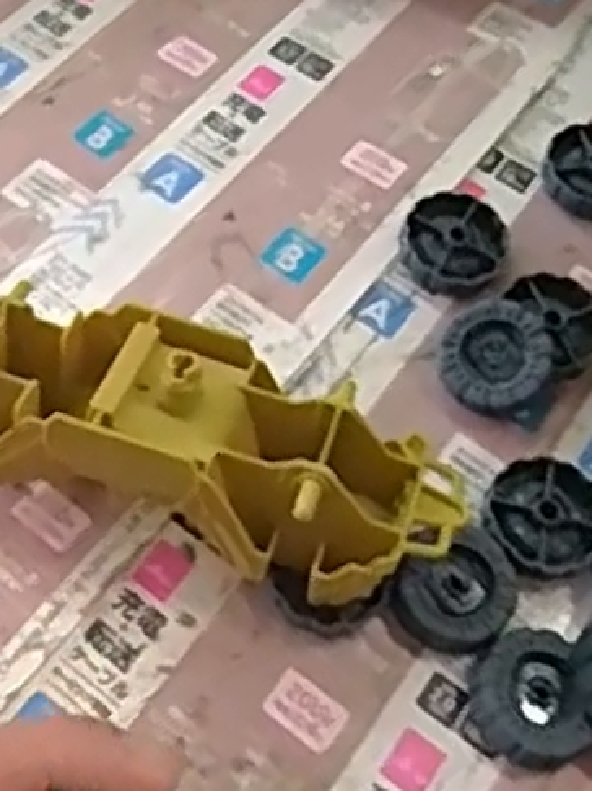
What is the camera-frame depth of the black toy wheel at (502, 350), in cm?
41.9
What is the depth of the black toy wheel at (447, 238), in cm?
45.0
